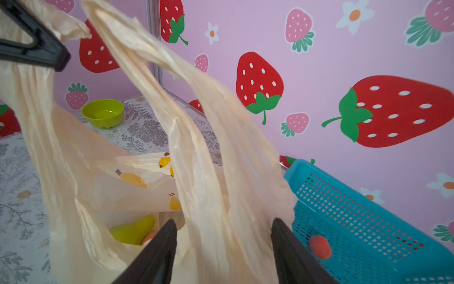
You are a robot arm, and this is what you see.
L/R of the smooth yellow-green fruit w.r.t. gripper: Left
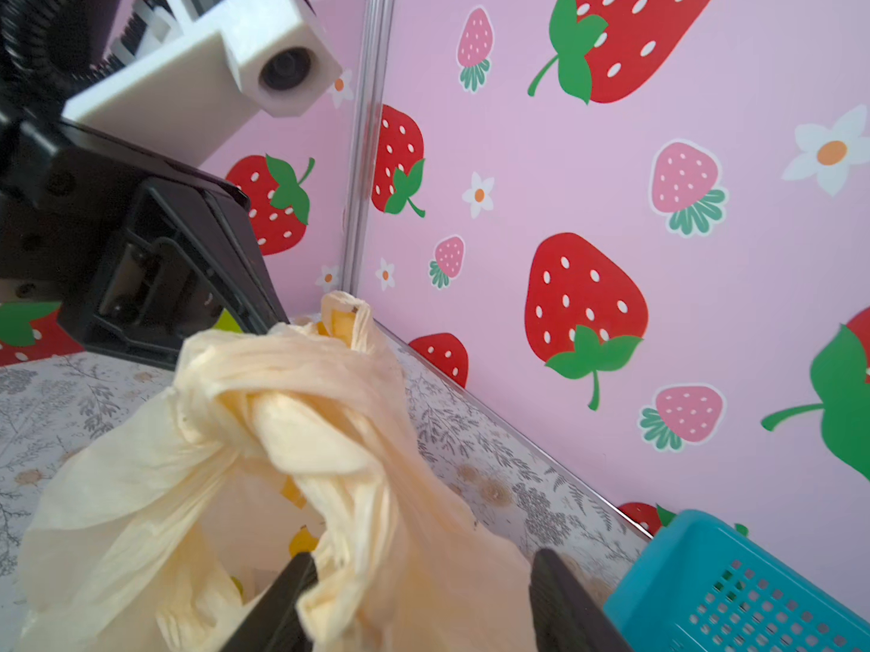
L/R of the knot at <279, 400> w.r.t. gripper: Left
